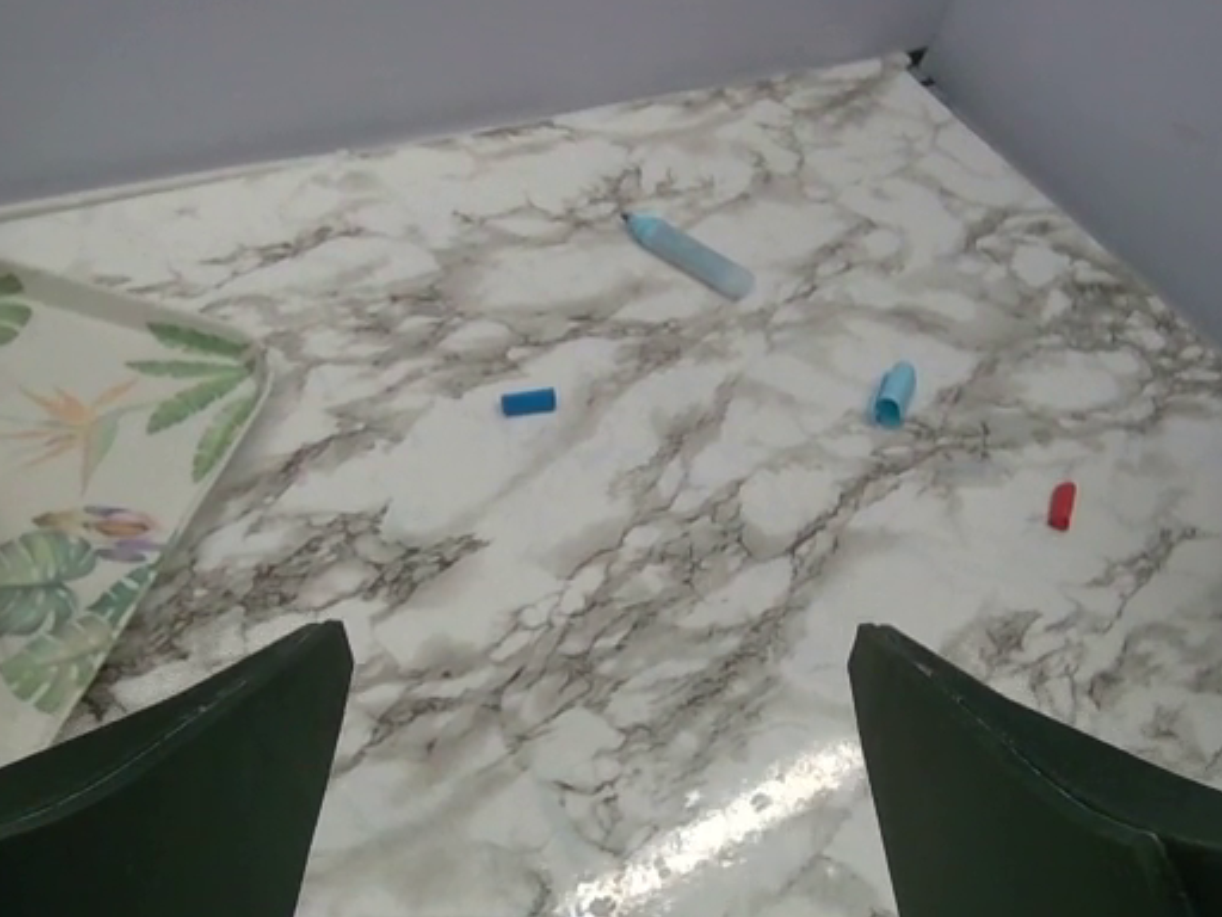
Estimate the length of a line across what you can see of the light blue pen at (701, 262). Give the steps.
Real size ≈ 10.4 cm
Edges: (621, 216), (749, 290)
Apparent size = √((749 − 621)² + (290 − 216)²) = 148 px
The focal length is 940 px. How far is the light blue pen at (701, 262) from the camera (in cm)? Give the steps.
Depth = focal length × real size / apparent size = 940 × 10.4 / 148 = 66.1 cm
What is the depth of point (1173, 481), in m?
0.60
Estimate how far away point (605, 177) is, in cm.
67.6
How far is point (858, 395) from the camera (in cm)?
59.4
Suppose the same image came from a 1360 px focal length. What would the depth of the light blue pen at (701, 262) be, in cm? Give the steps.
Depth = focal length × real size / apparent size = 1360 × 10.4 / 148 = 95.6 cm
